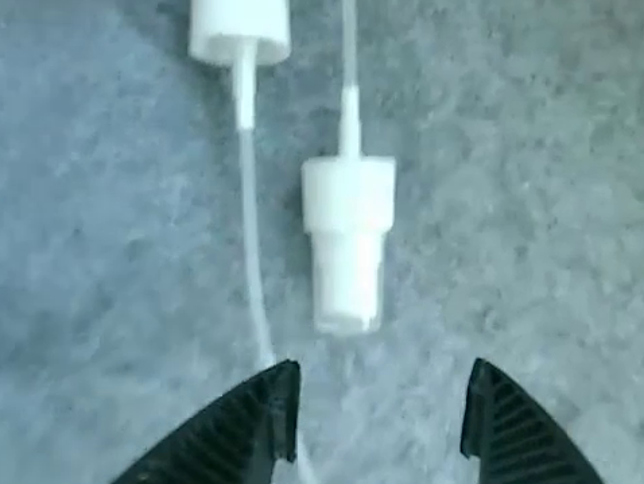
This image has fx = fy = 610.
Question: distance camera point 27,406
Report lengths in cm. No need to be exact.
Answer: About 15 cm.

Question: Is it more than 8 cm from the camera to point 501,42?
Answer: Yes

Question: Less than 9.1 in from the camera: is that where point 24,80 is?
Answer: Yes

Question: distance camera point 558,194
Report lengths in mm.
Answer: It's 171 mm away.

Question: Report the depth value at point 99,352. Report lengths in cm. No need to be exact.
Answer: Looks like 15 cm.

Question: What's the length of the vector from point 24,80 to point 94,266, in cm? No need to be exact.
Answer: approx 5 cm

